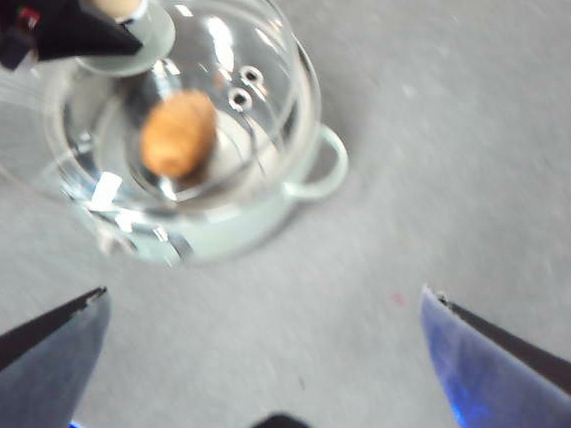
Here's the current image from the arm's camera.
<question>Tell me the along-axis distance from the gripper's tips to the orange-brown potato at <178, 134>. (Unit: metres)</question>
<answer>0.293 metres along the approach axis.</answer>
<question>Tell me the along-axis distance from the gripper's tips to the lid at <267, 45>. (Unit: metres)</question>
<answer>0.343 metres along the approach axis.</answer>
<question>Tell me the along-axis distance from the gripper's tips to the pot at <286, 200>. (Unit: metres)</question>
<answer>0.273 metres along the approach axis.</answer>
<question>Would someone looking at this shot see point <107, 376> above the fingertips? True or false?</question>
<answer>False.</answer>
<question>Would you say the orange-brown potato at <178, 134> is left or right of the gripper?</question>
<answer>Easy: left.</answer>
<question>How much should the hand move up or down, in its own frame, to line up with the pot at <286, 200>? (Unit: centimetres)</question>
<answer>You'd move 6.6 centimetres down.</answer>
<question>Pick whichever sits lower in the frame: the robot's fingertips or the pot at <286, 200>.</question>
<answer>The robot's fingertips are lower in the frame.</answer>
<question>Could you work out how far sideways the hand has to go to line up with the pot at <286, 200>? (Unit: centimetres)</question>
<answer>My estimate is 1.2 centimetres to the right.</answer>
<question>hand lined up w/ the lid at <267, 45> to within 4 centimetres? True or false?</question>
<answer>false</answer>
